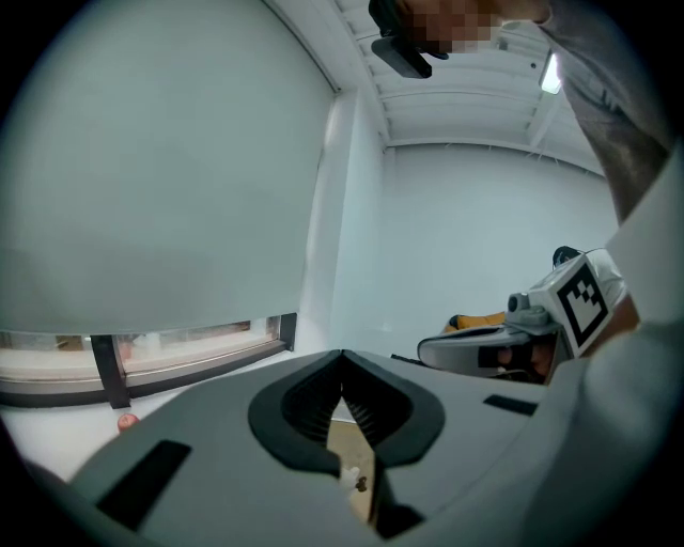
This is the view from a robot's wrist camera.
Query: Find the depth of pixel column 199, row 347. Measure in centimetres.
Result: ~64.9 cm
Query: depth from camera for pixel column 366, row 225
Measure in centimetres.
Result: ~128.7 cm
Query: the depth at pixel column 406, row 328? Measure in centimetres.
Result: ~166.8 cm
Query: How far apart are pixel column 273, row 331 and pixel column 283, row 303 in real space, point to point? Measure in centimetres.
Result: ~36.2 cm
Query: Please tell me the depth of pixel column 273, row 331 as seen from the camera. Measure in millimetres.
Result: ~1026 mm
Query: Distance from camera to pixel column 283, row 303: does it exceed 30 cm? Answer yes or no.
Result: yes
